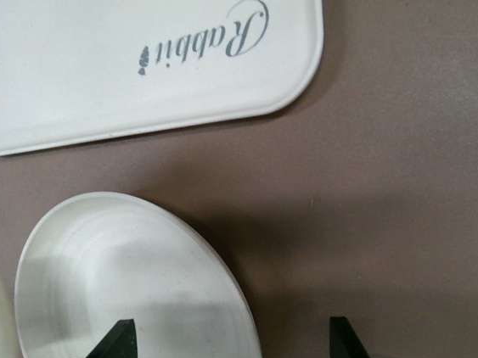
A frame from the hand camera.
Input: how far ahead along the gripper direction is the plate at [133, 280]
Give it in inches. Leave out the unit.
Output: 2.4
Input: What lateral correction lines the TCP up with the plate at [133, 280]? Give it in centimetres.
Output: 7.2 left
